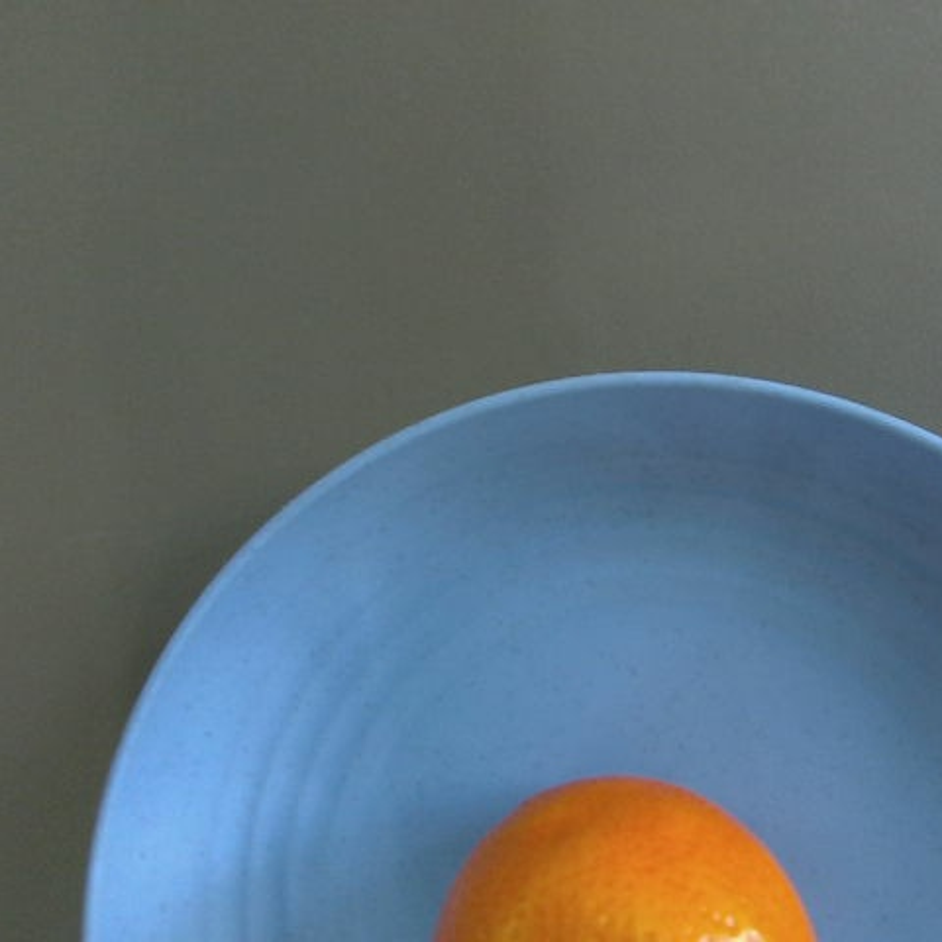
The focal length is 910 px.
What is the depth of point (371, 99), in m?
0.210
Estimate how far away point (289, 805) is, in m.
0.196
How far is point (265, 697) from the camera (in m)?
0.190
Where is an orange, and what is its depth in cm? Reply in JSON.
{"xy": [625, 864], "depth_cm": 15.4}
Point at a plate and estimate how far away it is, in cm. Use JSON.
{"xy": [544, 591], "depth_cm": 19.7}
